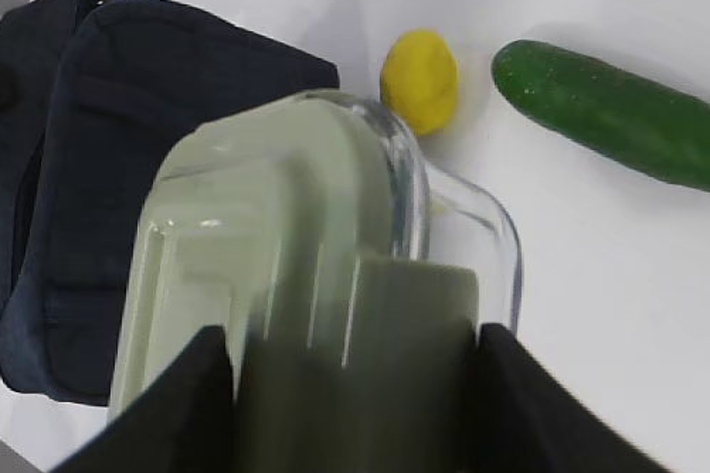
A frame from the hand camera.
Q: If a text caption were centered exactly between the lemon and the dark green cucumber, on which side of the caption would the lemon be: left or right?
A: Left.
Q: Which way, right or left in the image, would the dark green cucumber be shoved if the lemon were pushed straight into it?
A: Right.
